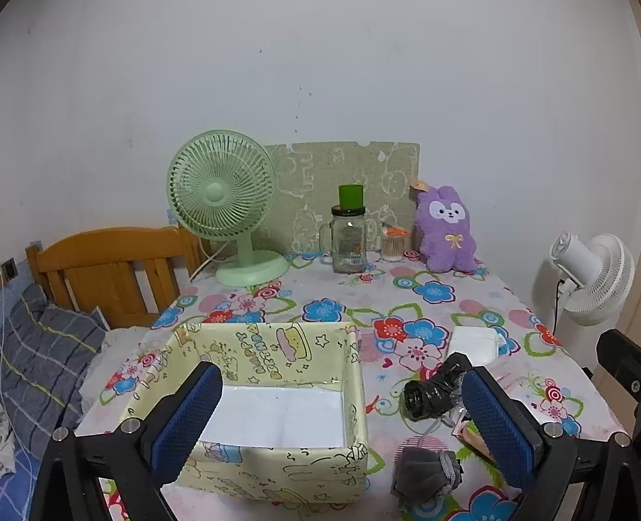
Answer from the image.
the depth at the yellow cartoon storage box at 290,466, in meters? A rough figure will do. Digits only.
0.15

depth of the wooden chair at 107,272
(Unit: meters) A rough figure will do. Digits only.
0.79

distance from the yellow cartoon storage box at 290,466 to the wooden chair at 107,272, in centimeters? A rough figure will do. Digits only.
95

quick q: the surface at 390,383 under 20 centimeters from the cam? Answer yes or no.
No.

